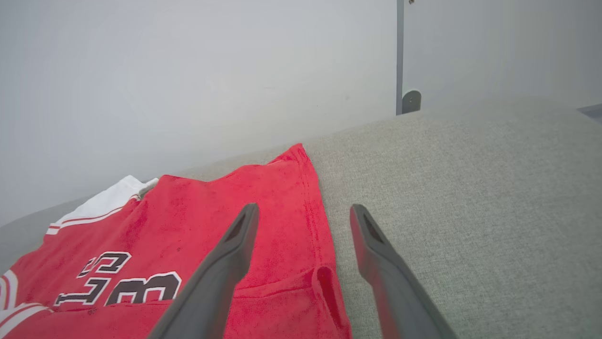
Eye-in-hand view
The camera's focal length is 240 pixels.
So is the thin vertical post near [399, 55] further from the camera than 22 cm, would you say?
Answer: yes
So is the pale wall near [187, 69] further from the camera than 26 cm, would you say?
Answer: yes
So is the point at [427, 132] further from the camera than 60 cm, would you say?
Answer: no
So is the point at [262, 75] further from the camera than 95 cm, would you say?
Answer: no
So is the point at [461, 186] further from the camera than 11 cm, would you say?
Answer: yes
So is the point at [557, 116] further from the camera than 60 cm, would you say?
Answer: no
